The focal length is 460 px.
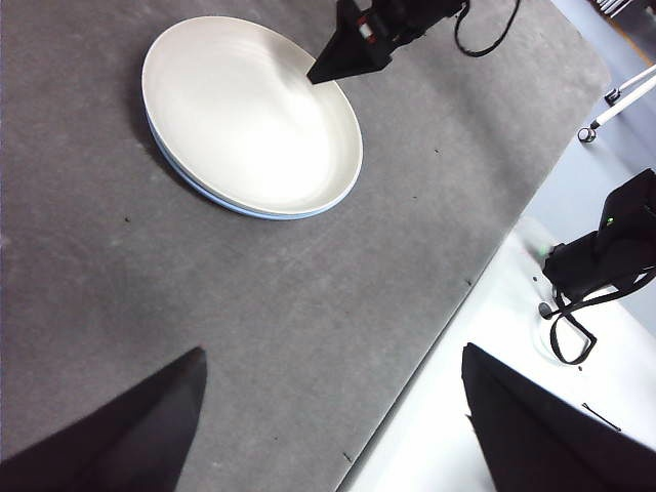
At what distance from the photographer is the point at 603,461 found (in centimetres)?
7.0

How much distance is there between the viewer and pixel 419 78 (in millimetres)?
589

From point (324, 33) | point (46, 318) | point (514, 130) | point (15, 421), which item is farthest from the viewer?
point (514, 130)

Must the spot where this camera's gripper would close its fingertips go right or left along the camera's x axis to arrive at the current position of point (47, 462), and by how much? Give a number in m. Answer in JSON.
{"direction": "left", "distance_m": 0.046}

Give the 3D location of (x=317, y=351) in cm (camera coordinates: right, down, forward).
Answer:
(-1.5, 8.6, 38.4)

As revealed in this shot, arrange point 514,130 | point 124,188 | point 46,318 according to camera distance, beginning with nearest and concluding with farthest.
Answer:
point 46,318 → point 124,188 → point 514,130

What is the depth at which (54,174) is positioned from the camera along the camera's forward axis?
0.344m

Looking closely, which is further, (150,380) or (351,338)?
(351,338)

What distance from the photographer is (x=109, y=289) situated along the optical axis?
33.0 centimetres

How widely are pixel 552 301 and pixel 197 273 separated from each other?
1.287 ft

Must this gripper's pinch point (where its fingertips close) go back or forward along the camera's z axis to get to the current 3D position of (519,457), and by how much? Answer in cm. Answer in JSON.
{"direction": "back", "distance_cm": 3.2}

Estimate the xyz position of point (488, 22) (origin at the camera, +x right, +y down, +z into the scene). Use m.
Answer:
(0.234, -0.345, 0.718)

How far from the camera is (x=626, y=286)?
45.9 centimetres

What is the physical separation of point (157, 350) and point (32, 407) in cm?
7.8

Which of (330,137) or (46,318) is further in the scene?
(330,137)

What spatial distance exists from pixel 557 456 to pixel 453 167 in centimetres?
50.1

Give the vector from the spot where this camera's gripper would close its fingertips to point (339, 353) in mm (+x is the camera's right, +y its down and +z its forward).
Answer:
(2, 60, 269)

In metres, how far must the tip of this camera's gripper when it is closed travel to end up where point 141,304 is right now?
0.255

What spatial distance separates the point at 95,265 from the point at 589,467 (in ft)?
1.100

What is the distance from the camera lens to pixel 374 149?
506 millimetres

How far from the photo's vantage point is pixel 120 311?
32.8 cm

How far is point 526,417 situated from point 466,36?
0.695m

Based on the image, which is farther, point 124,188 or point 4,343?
point 124,188

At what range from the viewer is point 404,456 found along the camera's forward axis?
381 mm

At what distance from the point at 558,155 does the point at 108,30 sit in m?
0.574

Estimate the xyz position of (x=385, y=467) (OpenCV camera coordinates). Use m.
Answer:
(0.040, 0.175, 0.370)

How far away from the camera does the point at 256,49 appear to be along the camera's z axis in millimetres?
474
